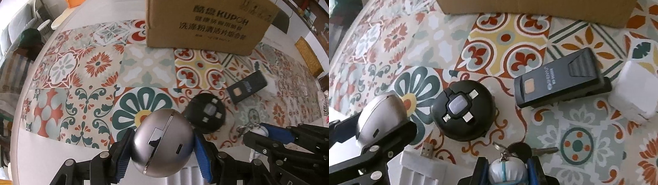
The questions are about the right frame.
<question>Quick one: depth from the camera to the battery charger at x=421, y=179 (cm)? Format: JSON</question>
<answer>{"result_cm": 15.5}</answer>
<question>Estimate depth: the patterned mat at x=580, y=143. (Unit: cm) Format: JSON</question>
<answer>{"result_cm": 14.8}</answer>
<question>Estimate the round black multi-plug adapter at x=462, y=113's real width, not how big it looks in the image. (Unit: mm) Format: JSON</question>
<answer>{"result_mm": 52}</answer>
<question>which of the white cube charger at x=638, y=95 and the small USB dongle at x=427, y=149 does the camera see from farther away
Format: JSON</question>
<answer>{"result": "small USB dongle"}</answer>
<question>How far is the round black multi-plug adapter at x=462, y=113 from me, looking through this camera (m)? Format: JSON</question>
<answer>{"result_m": 0.144}</answer>
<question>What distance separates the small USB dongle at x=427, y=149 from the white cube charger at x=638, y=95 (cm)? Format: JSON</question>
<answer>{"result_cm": 19.7}</answer>
